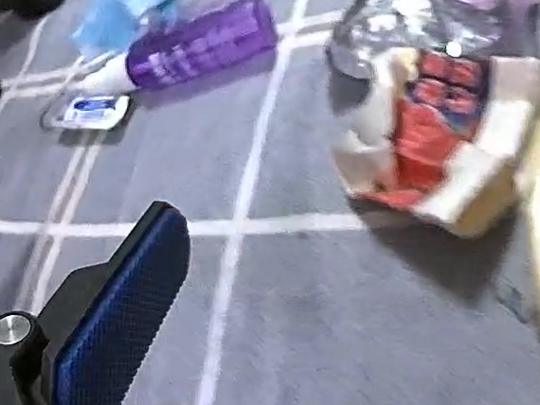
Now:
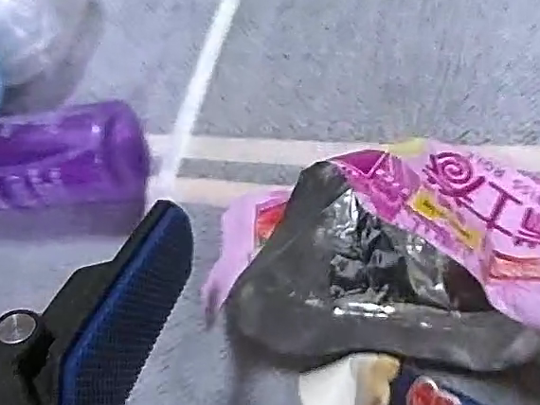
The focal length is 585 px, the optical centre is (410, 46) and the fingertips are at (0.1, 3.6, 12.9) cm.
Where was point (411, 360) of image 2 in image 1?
[425, 49]
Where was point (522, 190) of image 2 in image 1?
out of view
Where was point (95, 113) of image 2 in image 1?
[247, 0]
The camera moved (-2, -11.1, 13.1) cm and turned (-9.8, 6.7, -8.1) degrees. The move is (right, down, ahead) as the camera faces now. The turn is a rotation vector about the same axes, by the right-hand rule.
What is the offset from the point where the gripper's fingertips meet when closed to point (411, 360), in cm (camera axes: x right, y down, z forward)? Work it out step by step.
Match in image 1: (425, 49)
Lens distortion: too large to triangulate
Depth by eye: about 11.6 cm
Right of the camera: about 0.0 cm
Down from the camera: about 7.0 cm
Offset = (right, down, depth) - fingertips = (0.0, 7.0, 11.6) - (0.1, 3.6, 12.9) = (-0.1, 3.4, -1.3) cm
If I closed now, would that point be between the fingertips? no
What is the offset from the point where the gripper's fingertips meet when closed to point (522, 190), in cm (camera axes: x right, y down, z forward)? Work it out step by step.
Match in image 1: out of view, so can't triangulate
Depth by eye: about 13.5 cm
Right of the camera: about 2.7 cm
Down from the camera: about 3.5 cm
Offset = (right, down, depth) - fingertips = (2.7, 3.5, 13.5) - (0.1, 3.6, 12.9) = (2.6, -0.1, 0.6) cm
If I closed now, would that point be between the fingertips? maybe
